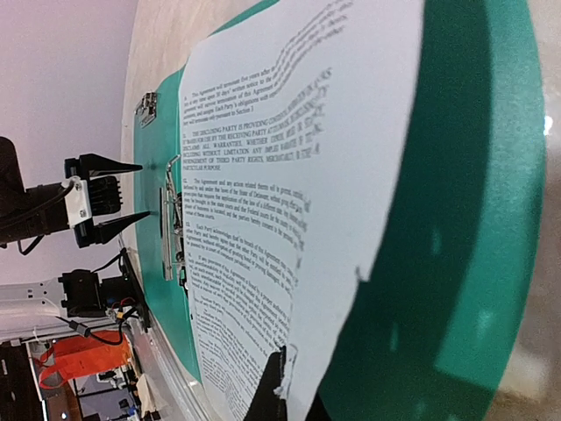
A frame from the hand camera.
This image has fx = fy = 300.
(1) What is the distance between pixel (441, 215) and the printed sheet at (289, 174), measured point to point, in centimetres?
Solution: 6.6
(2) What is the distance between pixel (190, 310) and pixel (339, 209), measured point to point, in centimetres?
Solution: 18.1
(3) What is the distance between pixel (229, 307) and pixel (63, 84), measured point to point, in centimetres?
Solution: 61.1
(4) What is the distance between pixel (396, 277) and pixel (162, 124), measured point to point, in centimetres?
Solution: 27.7
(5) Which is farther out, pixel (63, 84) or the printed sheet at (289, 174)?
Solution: pixel (63, 84)
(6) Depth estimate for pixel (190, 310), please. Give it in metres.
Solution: 0.234
